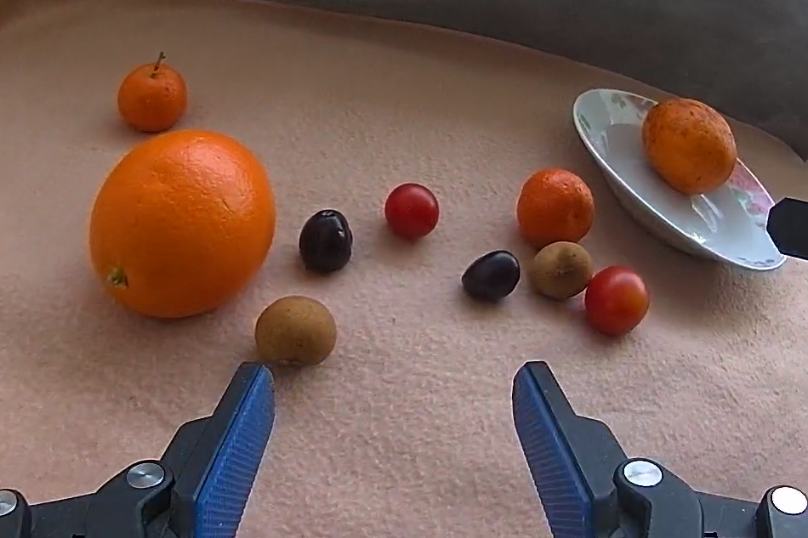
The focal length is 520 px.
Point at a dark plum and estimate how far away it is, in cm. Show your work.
Position in the image: (327, 241)
Opposite edges: (325, 209), (325, 274)
Apparent size = 274 − 209 = 65 px
Physical size ≈ 2.6 cm
Distance = focal length × physical size ÷ apparent size = 520 × 2.6 ÷ 65 = 20.8 cm
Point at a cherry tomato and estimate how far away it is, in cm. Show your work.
Position in the image: (412, 210)
Opposite edges: (412, 183), (412, 241)
Apparent size = 241 − 183 = 58 px
Physical size ≈ 2.6 cm
Distance = focal length × physical size ÷ apparent size = 520 × 2.6 ÷ 58 = 23.3 cm
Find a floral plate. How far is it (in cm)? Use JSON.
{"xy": [625, 157], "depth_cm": 33.4}
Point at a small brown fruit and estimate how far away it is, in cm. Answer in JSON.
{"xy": [295, 331], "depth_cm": 16.7}
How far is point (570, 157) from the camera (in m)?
0.325
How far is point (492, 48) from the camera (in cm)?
38.4
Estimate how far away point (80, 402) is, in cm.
14.4
